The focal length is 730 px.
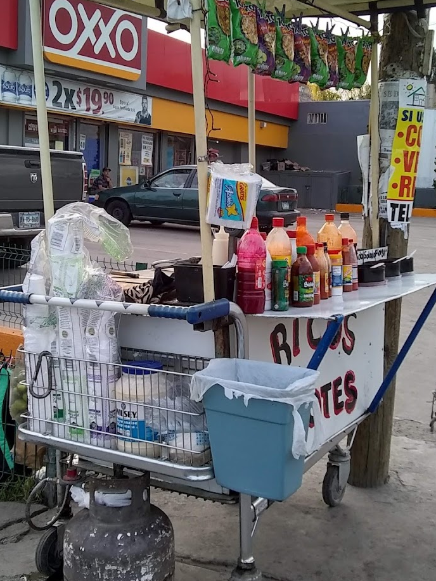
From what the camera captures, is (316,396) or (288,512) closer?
(316,396)

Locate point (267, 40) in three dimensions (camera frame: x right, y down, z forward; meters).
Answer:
(0.22, -1.12, 3.23)

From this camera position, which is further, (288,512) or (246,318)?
(288,512)

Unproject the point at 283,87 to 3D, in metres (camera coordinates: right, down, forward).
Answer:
(1.92, -5.93, 21.08)

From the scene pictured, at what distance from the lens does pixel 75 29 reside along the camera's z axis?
15.8 metres

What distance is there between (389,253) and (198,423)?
1.96 meters

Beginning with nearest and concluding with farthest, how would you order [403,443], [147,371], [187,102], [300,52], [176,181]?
1. [147,371]
2. [300,52]
3. [403,443]
4. [176,181]
5. [187,102]

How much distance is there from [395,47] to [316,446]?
7.69 feet

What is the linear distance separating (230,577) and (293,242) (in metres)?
1.42

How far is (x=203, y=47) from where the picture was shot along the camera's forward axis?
9.91 ft

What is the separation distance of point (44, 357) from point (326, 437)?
1.34m

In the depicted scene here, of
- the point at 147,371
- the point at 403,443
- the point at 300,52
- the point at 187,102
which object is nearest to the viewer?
the point at 147,371

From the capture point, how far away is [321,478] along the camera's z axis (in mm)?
4519

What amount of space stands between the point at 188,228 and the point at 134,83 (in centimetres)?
437

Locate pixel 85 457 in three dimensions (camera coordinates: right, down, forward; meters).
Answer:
(-0.53, 0.67, 2.96)

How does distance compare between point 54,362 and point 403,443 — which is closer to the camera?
point 54,362

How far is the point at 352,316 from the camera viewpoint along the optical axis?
3645mm

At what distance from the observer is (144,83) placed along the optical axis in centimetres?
1901

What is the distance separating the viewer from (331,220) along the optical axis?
138 inches

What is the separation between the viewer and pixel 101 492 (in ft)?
9.50

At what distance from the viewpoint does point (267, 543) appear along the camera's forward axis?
12.1 ft

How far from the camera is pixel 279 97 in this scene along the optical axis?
24.6m

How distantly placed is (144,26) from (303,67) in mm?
15900
